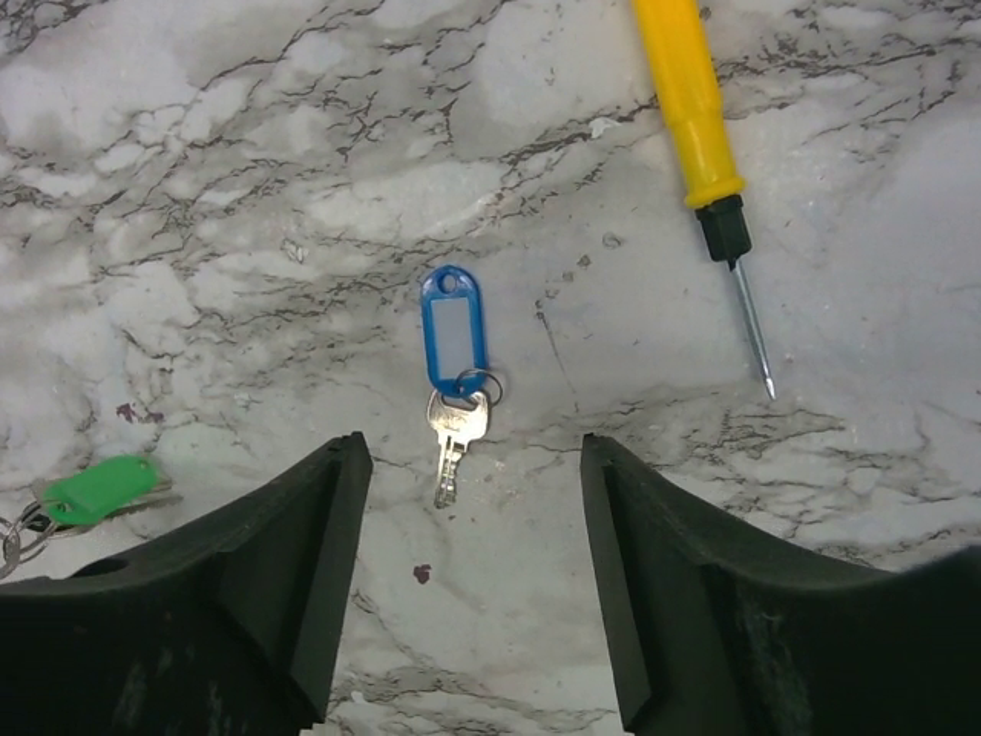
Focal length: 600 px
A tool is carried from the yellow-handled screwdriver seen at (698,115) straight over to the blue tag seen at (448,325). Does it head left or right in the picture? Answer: left
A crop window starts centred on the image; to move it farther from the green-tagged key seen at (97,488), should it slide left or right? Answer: right
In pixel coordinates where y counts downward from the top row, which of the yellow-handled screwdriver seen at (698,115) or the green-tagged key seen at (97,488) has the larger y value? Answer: the green-tagged key
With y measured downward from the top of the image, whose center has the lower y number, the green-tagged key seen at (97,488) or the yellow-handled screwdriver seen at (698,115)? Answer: the yellow-handled screwdriver
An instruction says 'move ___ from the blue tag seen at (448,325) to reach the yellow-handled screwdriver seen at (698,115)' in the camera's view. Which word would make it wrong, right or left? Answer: left
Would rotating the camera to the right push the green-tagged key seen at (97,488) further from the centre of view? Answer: yes
